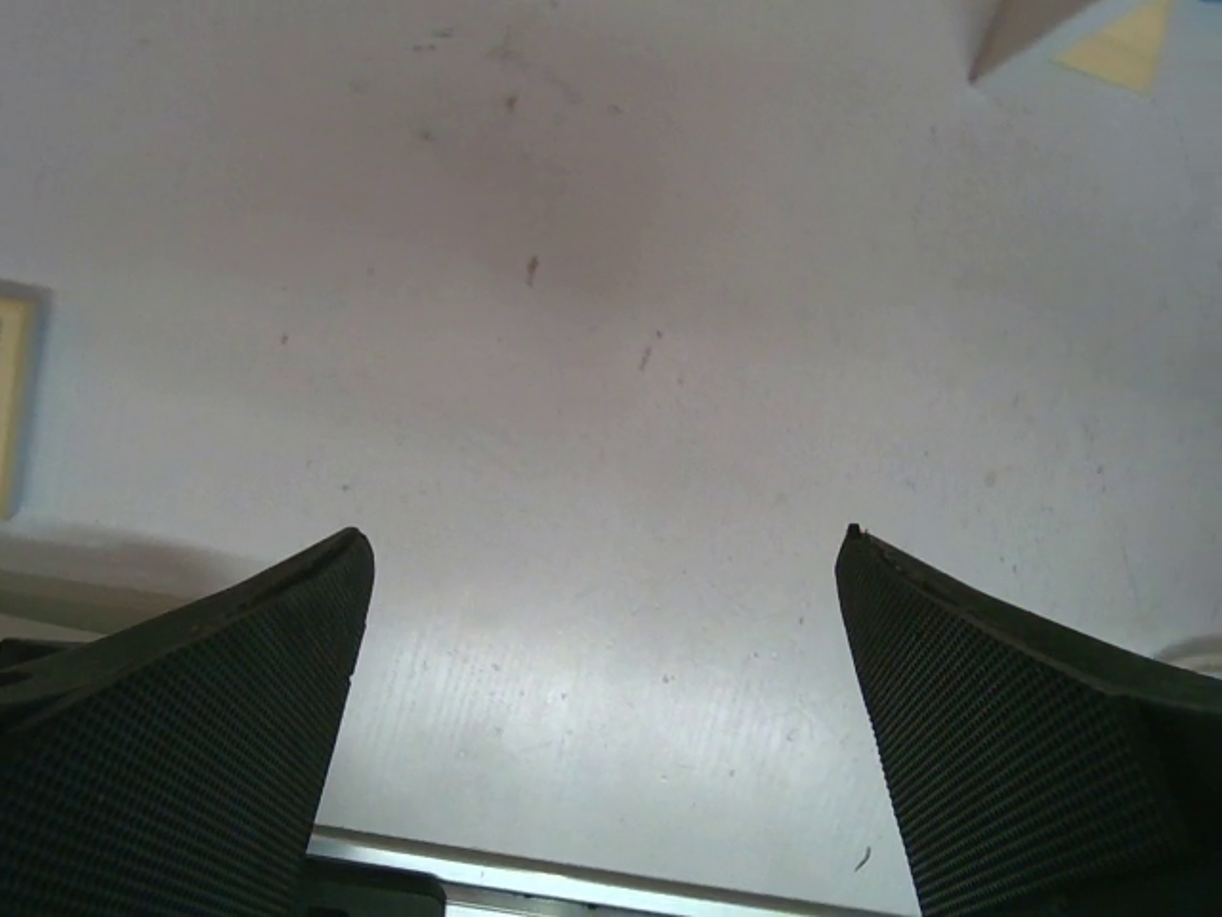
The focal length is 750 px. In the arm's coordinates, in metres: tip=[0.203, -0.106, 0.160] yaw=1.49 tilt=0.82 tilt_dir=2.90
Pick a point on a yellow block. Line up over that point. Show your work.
Yellow block: pixel (1121, 56)
Where the gripper would land: (540, 476)
Error right in the picture ~ 0.249 m
Error up in the picture ~ 0.180 m
Picture right, in the arm's axes = (cos(yaw), sin(yaw)) = (cos(1.49), sin(1.49)) = (0.081, 0.997)
Picture up, in the arm's axes = (-sin(yaw), cos(yaw)) = (-0.997, 0.081)
Move = error right * picture right + error up * picture up = 0.249 * (0.081, 0.997) + 0.180 * (-0.997, 0.081) = (-0.159, 0.263) m
Target = tip + move = (0.203, -0.106) + (-0.159, 0.263) = (0.044, 0.157) m
Length of the move = sqrt((-0.159)**2 + 0.263**2) = 0.307 m
Lined up before the move (within 0.02 m)? 0.307 >= 0.02, so no
